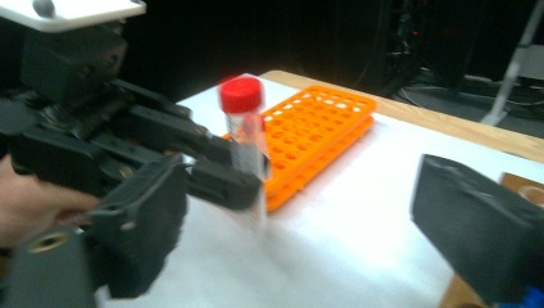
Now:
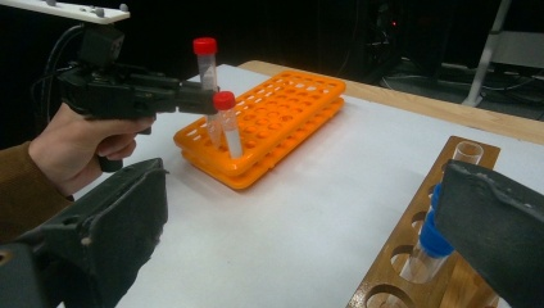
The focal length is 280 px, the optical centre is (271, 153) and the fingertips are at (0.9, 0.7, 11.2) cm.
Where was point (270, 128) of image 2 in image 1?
[300, 148]
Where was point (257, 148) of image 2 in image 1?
[287, 169]
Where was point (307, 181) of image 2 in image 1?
[337, 203]
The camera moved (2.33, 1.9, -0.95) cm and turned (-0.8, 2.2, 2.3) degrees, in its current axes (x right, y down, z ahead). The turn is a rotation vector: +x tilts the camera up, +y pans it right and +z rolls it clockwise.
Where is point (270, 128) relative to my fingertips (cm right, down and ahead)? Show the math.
In image 1: (300, 148)
Lens distortion: small
Corrected for the turn = (300, 148) rotated by (0.8, -2.2, -2.3) degrees = (289, 143)
Disparity in x = 289 - 270 = 19 px
Pixels from centre = 289 - 271 = 18 px
Depth = (focal length * move right - pixels from centre * move ahead) / disparity = (280 * 2.33 - 18 * (-0.95)) / 19 = (652.4 - (-17.1)) / 19 = 669.5 / 19 = 35.2 cm
Right of the camera = (x - centre x) * depth / focal length = (270 - 271) * 35.2 / 280 = -0.1 cm
Down from the camera = (y - centre y) * depth / focal length = (128 - 153) * 35.2 / 280 = -3.1 cm
Offset = (right, down, depth) - fingertips = (-0.1, -3.1, 35.2) - (0.9, 0.7, 11.2) = (-1.0, -3.8, 24.0) cm
Between the fingers? no
